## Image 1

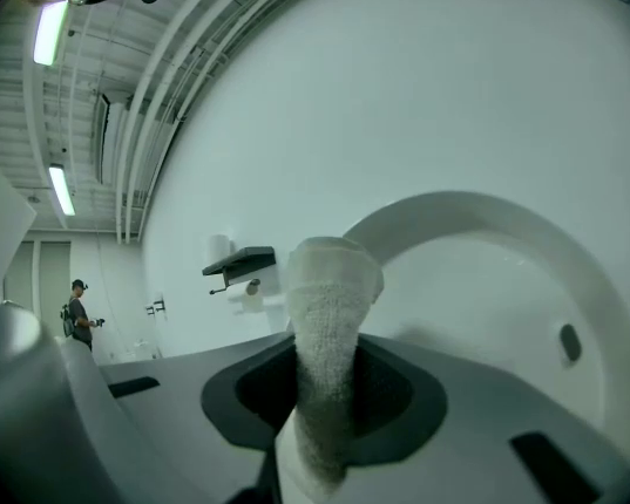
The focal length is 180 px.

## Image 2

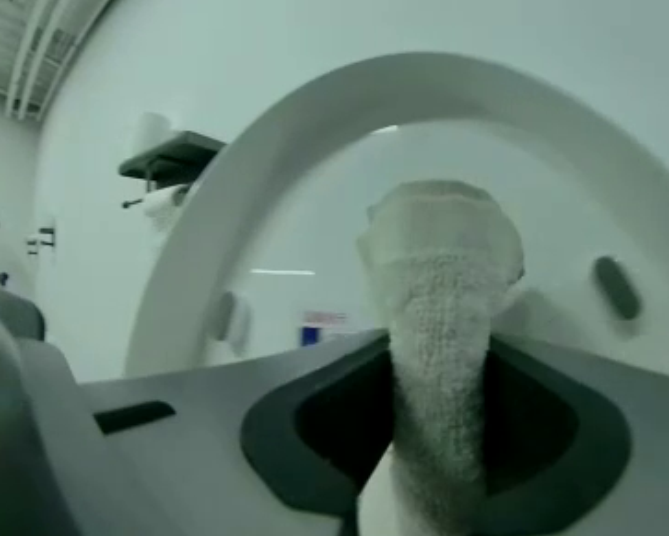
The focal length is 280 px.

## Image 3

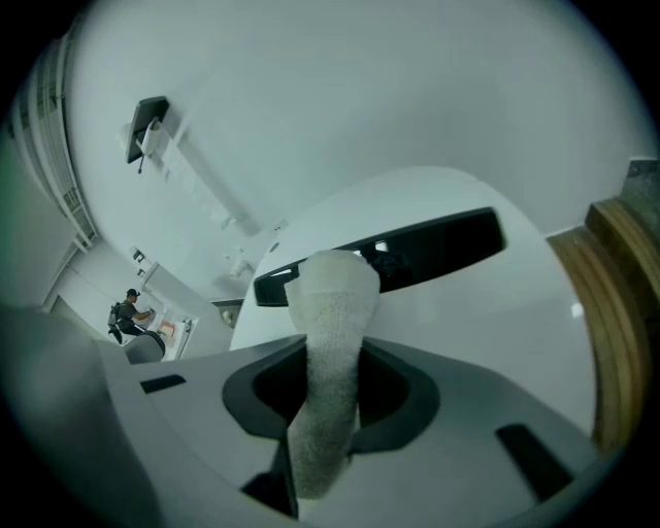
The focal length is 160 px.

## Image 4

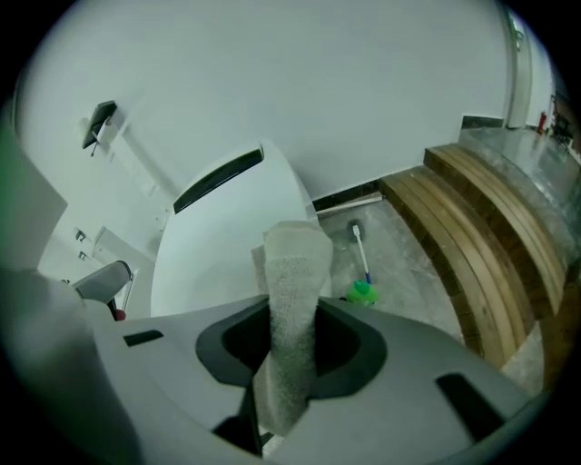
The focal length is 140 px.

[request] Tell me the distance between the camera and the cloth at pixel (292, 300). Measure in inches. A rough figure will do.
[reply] 3
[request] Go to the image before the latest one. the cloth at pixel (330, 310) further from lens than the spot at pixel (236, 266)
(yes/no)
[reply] No.
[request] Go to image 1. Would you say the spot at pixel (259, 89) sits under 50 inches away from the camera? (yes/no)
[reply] Yes.
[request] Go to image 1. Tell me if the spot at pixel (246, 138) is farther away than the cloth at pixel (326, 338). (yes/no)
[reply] Yes.
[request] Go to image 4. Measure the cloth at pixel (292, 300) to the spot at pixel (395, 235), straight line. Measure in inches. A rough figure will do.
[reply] 26
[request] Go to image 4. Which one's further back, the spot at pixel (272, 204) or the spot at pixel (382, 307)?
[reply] spot at pixel (382, 307)
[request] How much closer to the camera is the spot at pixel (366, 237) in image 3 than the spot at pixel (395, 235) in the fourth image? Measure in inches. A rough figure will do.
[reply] 15
